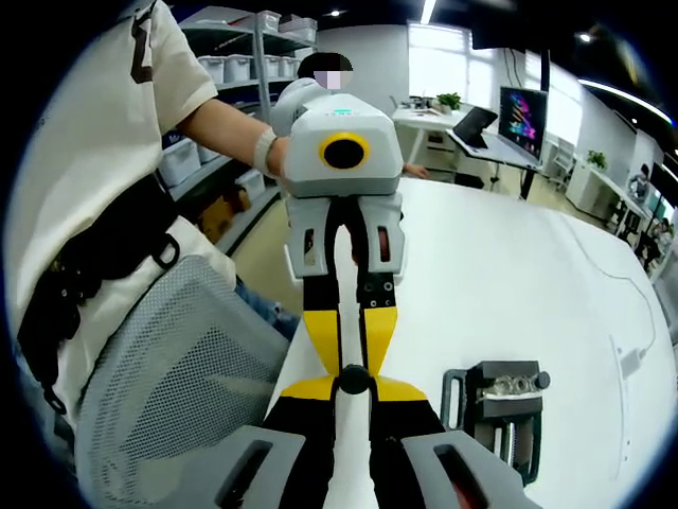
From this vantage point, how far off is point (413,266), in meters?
0.341 m

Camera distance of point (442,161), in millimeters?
2772 mm

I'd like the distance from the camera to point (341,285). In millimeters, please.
323 mm

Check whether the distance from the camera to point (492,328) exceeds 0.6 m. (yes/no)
no

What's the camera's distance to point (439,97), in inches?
85.9 in

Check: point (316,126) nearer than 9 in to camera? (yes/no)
yes

